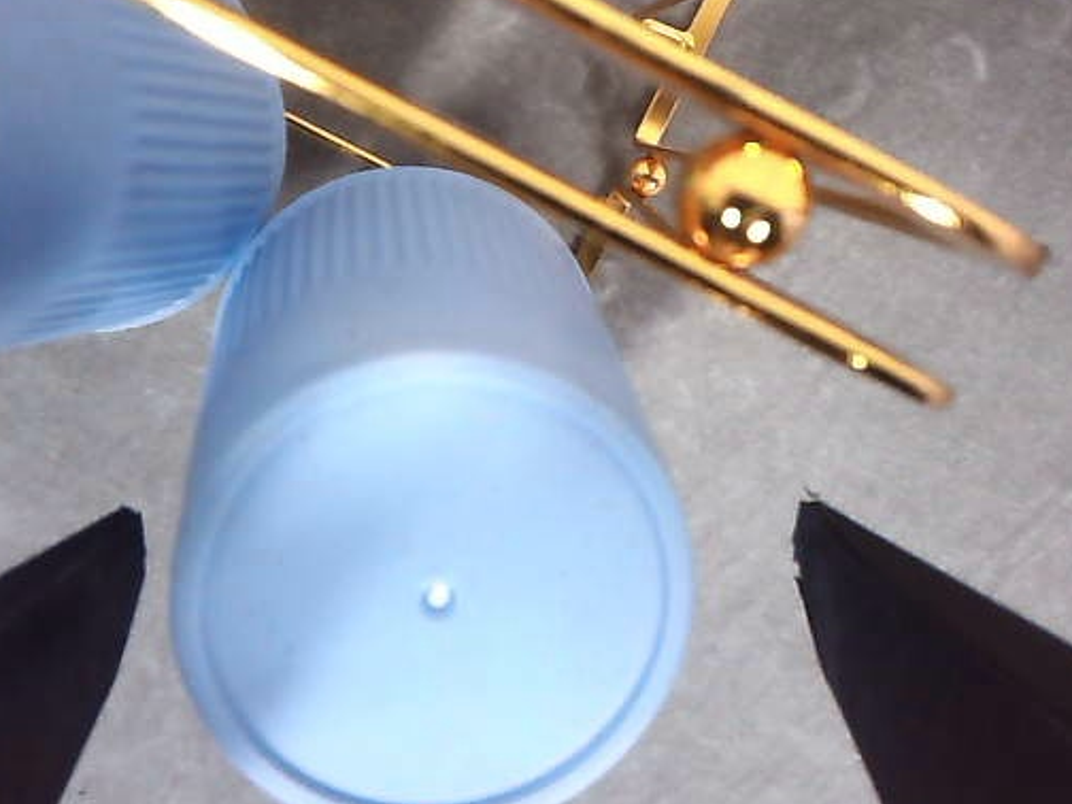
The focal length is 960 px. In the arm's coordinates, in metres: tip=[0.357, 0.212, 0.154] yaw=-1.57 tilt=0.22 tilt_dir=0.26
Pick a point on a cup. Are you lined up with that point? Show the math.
Cup: at (434, 590)
Spot straight below the gripper: (477, 538)
Gap right in the picture ≈ -0.004 m
Gap up in the picture ≈ 0.004 m
Picture right, in the arm's axes = (cos(yaw), sin(yaw)) = (cos(-1.57), sin(-1.57)) = (0.001, -1.000)
Picture up, in the arm's axes = (-sin(yaw), cos(yaw)) = (1.000, 0.001)
Move = gap right * picture right + gap up * picture up = -0.004 * (0.001, -1.000) + 0.004 * (1.000, 0.001) = (0.004, 0.004) m
Goal = tip + move = (0.357, 0.212) + (0.004, 0.004) = (0.361, 0.216) m
Length of the move = sqrt(0.004^2 + 0.004^2) = 0.006 m
Lined up (within 0.02 m)? 0.006 < 0.02, so yes
